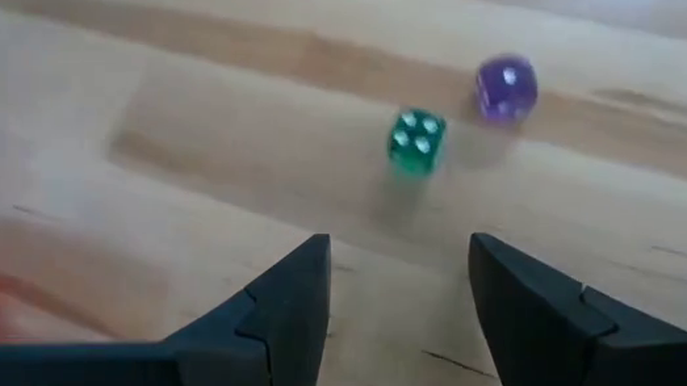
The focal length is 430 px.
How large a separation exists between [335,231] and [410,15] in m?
0.076

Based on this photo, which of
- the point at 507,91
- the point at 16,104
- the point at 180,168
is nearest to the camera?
the point at 507,91

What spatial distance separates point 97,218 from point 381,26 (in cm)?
11.1

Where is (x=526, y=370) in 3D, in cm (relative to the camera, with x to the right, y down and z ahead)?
(3.3, 3.2, 7.6)

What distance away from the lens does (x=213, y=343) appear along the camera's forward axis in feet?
0.192

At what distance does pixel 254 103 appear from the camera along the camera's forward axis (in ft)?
0.459

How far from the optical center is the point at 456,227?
11.7cm

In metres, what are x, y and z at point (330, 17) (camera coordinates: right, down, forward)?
(-0.004, -0.060, 0.144)

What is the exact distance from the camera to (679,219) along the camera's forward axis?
10.6 centimetres

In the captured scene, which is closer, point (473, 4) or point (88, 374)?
point (88, 374)

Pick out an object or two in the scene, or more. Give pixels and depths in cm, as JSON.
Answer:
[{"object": "purple die", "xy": [506, 88], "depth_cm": 11.8}, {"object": "green die", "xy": [417, 141], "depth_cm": 11.7}]

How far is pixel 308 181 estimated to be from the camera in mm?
129

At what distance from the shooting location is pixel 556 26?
12.7 centimetres

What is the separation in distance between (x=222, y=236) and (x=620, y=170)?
11.5 centimetres

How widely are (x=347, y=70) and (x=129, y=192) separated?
0.081m

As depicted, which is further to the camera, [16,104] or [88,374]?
[16,104]

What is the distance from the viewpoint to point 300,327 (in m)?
0.076

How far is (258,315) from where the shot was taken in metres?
0.066
